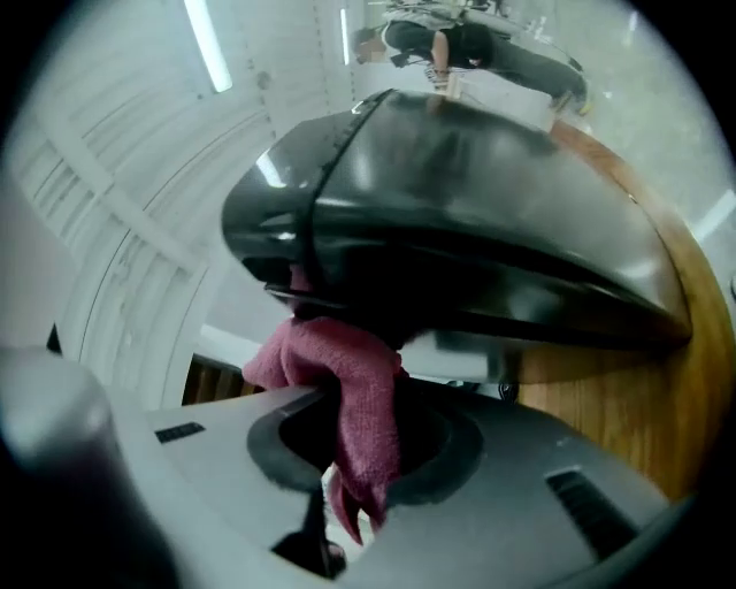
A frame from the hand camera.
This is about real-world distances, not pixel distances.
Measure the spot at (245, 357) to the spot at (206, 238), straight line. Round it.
4 feet
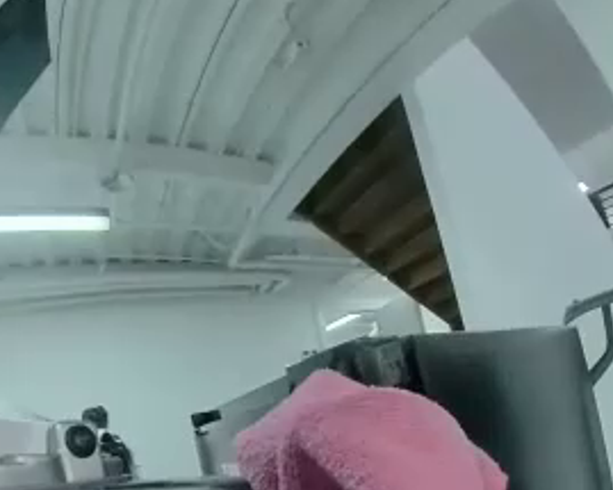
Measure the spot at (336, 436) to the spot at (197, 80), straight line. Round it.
7 feet
